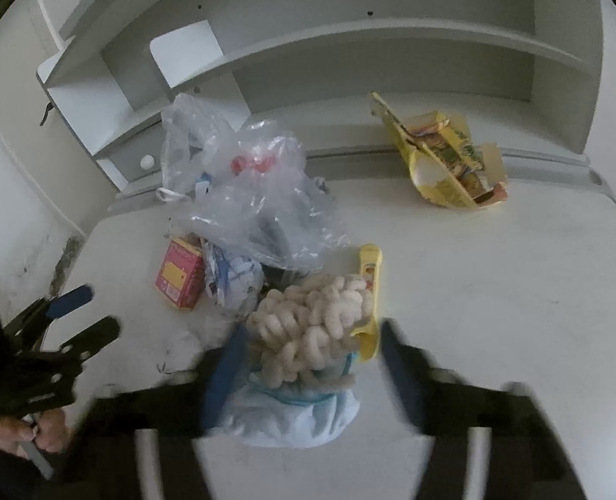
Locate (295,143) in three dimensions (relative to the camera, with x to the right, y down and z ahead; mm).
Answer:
(-8, -71, 166)

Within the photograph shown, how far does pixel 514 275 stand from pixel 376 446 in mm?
139

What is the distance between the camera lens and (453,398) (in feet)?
0.200

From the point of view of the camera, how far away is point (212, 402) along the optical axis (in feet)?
0.234

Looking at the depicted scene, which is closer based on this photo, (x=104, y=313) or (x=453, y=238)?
(x=453, y=238)

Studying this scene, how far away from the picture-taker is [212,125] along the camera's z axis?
0.181m

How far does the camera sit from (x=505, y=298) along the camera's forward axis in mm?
132

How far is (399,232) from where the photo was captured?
18.6 centimetres

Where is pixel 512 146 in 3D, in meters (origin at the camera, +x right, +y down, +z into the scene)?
(0.219, -0.114, 0.204)

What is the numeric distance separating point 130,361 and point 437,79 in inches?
19.86

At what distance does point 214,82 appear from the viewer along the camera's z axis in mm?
309

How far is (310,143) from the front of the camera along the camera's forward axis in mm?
289

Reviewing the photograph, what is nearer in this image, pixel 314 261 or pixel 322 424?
pixel 322 424

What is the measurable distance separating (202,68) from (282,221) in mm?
284

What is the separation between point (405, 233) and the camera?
184mm

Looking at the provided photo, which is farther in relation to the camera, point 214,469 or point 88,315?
point 88,315

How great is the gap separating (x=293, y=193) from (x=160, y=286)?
0.447 ft
